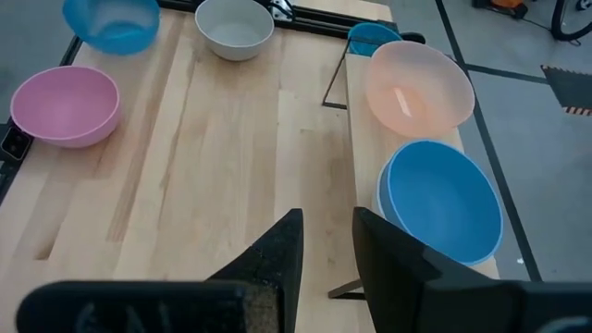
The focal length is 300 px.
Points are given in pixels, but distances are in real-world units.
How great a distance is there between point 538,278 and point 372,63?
1699mm

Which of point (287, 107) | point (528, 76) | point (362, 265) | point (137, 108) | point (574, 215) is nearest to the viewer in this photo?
point (362, 265)

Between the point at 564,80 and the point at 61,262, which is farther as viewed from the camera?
the point at 564,80

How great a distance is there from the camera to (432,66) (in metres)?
0.519

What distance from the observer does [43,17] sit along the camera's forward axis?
64.3 centimetres

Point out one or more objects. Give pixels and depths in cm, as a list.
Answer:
- grey-white bowl (234, 27): 71.9 cm

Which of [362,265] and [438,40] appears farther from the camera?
[438,40]

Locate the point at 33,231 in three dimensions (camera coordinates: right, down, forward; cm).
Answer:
(-39.4, 9.4, 44.3)

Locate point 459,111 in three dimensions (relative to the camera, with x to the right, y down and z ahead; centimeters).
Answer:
(27.3, -9.6, 50.0)

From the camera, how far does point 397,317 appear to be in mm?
69

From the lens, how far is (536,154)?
1.970 meters

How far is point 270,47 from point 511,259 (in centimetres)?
163.8

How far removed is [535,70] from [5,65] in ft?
10.414

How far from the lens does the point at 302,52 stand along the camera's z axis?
2.437 ft

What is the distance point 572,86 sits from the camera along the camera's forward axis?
2.402 m

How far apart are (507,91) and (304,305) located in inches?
97.87

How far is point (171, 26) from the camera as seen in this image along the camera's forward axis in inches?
27.39

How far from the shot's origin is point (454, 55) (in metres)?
2.316
